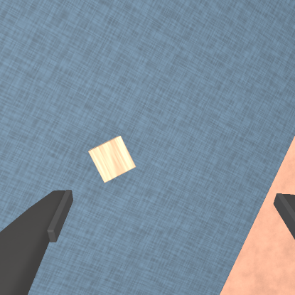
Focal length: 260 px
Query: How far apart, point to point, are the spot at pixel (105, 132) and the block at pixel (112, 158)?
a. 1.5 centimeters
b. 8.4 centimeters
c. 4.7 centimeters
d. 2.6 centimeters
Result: c
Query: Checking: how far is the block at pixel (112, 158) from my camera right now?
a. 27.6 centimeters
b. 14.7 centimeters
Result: a
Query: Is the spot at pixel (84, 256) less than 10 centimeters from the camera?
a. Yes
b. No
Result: b
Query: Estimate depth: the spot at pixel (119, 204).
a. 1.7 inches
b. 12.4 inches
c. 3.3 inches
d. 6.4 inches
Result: b
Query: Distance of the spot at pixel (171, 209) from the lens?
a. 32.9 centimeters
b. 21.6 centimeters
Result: a
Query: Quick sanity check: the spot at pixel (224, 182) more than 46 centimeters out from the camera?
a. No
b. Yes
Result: a
